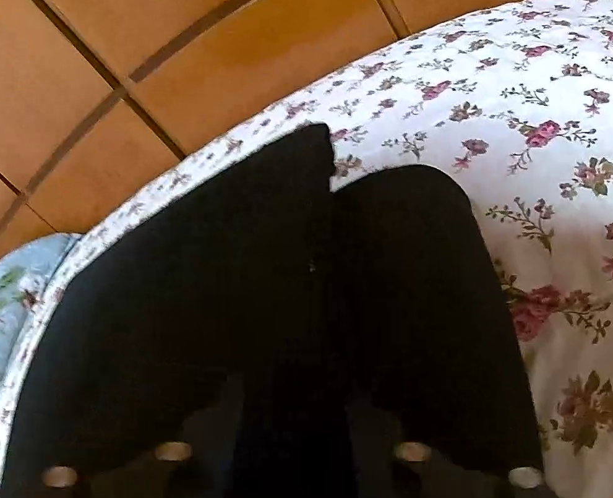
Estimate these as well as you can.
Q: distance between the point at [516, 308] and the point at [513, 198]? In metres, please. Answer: That's roughly 0.072 metres.
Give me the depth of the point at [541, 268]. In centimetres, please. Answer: 15.8 centimetres or so.
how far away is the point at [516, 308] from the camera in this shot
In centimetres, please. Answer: About 15.4 centimetres from the camera.
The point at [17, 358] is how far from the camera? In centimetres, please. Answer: That's 47.8 centimetres.
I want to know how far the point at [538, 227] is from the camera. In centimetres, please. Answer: The depth is 17.3 centimetres.
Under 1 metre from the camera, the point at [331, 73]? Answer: yes
